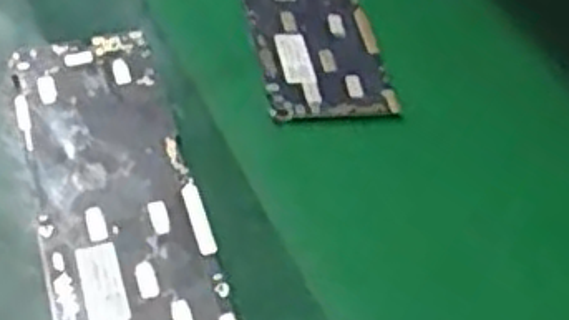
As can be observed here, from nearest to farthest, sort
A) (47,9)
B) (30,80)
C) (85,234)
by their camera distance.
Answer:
(85,234), (30,80), (47,9)

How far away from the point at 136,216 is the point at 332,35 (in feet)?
0.385

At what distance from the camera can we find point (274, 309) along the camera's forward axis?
10.50 inches

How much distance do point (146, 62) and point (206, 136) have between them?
35mm

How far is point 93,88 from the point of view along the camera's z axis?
0.315 metres

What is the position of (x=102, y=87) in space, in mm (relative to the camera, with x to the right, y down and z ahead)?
(-57, -23, 315)

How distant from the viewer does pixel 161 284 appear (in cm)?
26.6

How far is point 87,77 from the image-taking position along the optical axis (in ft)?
1.042

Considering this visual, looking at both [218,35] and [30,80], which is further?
[218,35]

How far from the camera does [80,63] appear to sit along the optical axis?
322mm

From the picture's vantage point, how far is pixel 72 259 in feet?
0.886

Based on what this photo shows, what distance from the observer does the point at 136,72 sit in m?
0.320

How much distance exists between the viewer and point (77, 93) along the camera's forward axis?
0.313 metres

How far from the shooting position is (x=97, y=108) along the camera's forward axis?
0.309 metres

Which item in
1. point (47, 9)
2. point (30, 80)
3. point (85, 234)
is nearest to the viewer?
point (85, 234)

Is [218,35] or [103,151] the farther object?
[218,35]

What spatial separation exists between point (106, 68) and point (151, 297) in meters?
0.089

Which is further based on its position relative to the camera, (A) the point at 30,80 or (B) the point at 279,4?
(B) the point at 279,4

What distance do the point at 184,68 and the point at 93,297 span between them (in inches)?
3.79

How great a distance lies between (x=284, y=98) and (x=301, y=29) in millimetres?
37

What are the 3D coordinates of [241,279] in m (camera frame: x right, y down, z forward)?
(-0.012, 0.032, 0.272)

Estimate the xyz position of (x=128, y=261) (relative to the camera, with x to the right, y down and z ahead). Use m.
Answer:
(-0.042, 0.027, 0.271)
